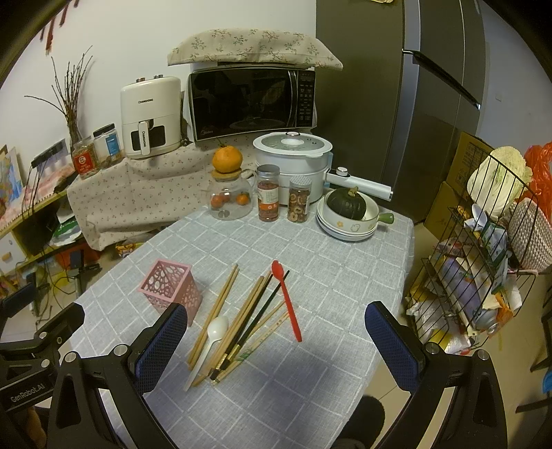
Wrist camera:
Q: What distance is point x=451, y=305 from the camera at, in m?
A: Approx. 0.396 m.
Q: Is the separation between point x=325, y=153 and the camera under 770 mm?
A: Yes.
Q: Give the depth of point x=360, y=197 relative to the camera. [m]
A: Approx. 0.500 m.
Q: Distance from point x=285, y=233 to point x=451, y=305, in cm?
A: Approx. 49.3 cm.
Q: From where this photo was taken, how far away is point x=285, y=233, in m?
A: Approx. 0.552 m.
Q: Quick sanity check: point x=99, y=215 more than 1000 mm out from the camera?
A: No.
